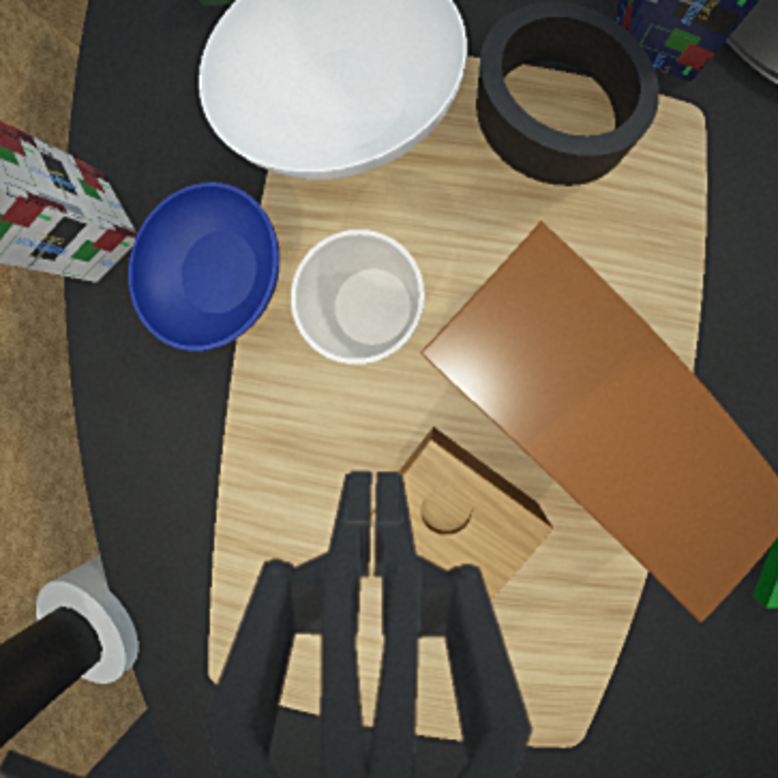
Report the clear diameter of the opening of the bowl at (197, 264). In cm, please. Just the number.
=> 9.1
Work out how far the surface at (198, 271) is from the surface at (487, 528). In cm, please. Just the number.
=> 22.0
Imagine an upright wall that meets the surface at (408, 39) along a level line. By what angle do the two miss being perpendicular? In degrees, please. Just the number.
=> 43
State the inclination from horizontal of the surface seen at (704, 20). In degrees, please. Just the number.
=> 90
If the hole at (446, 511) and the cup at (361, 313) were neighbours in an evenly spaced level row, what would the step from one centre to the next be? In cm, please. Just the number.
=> 10.9
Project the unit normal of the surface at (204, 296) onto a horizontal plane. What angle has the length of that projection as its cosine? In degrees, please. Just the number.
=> 89
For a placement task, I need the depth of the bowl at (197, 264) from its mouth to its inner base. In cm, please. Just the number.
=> 2.7
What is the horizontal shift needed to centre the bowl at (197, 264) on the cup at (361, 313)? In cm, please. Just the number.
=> 9.8
